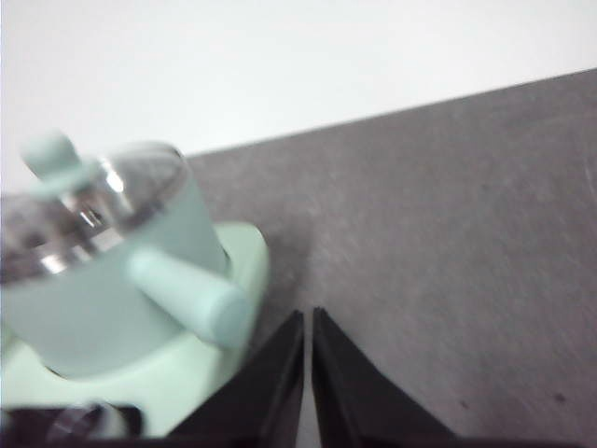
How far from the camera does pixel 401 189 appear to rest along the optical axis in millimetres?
478

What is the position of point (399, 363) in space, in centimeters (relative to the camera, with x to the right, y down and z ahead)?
(6.3, 9.5, 28.3)

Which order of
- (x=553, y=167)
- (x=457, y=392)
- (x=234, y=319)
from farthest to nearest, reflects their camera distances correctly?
(x=553, y=167) > (x=457, y=392) > (x=234, y=319)

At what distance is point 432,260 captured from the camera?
1.180 feet

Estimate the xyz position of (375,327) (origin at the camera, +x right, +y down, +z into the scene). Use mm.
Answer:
(52, 78, 315)

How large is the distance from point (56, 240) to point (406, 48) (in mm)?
568

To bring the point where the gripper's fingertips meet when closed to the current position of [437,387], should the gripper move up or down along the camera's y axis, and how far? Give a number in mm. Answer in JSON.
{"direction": "down", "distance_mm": 72}

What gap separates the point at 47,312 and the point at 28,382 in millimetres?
82

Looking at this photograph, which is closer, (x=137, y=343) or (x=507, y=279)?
(x=137, y=343)

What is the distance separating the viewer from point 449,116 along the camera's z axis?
0.61 meters

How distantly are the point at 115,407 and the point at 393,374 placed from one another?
16.9 cm

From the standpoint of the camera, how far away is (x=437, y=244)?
1.237 feet

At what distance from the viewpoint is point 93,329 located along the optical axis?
253 millimetres

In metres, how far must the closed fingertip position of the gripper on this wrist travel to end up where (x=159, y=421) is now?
0.15

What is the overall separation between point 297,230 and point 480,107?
0.35 metres

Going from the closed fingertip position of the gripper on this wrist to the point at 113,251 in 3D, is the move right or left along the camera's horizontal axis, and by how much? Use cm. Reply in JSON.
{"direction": "left", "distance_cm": 11.0}

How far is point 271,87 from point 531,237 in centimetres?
48.7

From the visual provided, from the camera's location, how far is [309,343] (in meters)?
0.32

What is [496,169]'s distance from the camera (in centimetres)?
45.6

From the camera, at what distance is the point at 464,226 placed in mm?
388

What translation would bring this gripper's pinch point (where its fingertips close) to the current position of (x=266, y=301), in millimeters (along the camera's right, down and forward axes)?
(-36, 40, 252)

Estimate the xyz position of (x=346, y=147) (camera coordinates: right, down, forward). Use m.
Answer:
(0.060, -0.110, 0.619)

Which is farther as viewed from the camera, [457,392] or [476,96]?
[476,96]

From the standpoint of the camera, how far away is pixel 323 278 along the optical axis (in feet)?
1.25

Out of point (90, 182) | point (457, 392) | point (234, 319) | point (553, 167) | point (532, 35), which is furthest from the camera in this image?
point (532, 35)

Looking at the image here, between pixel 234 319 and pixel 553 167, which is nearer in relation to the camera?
pixel 234 319

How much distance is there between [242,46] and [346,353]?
0.67 m
